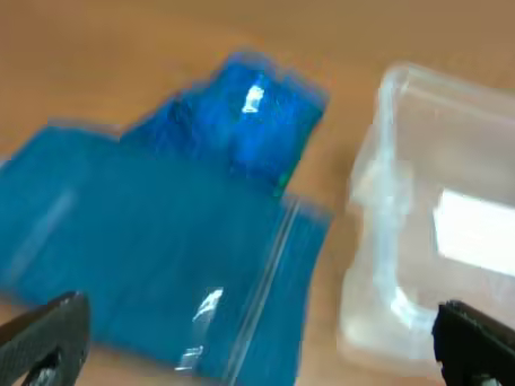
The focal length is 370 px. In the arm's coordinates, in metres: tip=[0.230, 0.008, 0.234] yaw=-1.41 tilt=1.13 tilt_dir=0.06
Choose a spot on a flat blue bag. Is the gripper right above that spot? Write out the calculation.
Flat blue bag: pixel (129, 261)
Where the gripper would land: below the picture
Offset right in the picture ≈ -0.072 m
Offset up in the picture ≈ 0.105 m
Picture right, in the arm's axes = (cos(yaw), sin(yaw)) = (cos(-1.41), sin(-1.41)) = (0.160, -0.987)
Picture up, in the arm's axes = (-sin(yaw), cos(yaw)) = (0.987, 0.160)
Move = offset right × picture right + offset up × picture up = -0.072 × (0.160, -0.987) + 0.105 × (0.987, 0.160) = (0.092, 0.088) m
New position = tip + move = (0.230, 0.008) + (0.092, 0.088) = (0.322, 0.096) m
Length of the move = √(0.092² + 0.088²) = 0.127 m
Lined up (within 0.02 m)? 0.127 ≥ 0.02, so no
